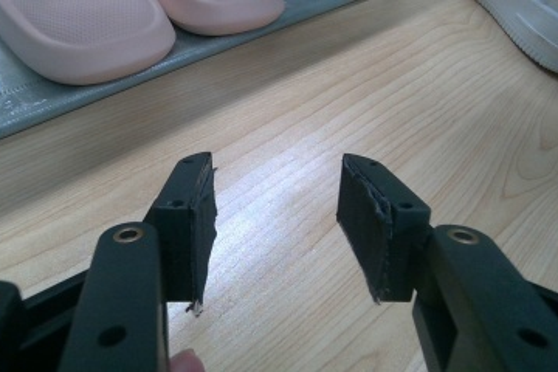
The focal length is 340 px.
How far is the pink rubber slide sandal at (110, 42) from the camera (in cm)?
18.7
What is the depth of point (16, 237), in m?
0.151
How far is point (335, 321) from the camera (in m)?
0.155
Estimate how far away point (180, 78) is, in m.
0.222
